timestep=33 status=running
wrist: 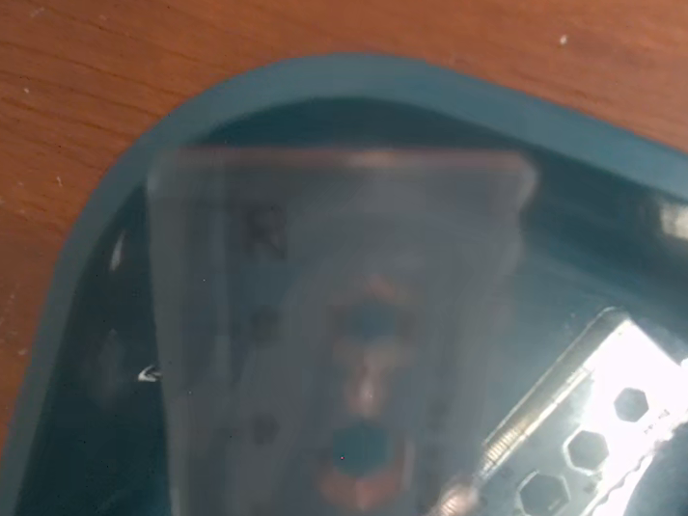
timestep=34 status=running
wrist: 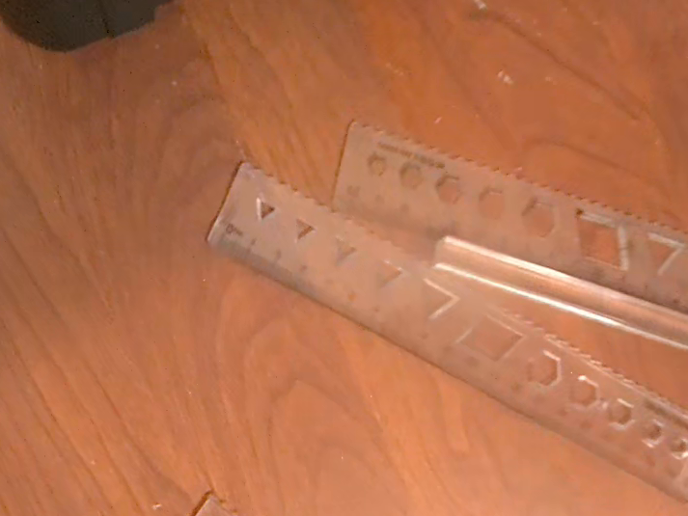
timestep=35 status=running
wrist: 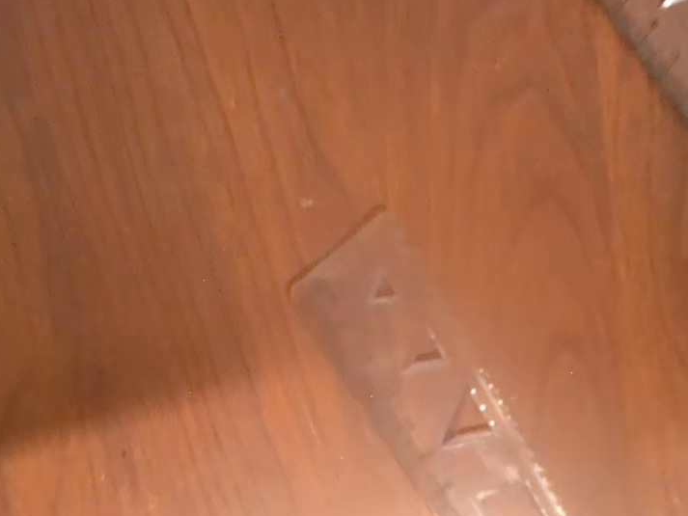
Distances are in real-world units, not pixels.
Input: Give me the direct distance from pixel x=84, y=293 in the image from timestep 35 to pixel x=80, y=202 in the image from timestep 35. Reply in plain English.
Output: Measured in 3D, the distance from pixel x=84, y=293 in the image from timestep 35 to pixel x=80, y=202 in the image from timestep 35 is 18 mm.
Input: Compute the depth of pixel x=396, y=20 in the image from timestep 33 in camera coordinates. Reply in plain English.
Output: The distance between the lens and pixel x=396, y=20 in the image from timestep 33 is 161 mm.
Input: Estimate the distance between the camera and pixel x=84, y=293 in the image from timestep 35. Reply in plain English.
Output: The depth of pixel x=84, y=293 in the image from timestep 35 is 142 mm.
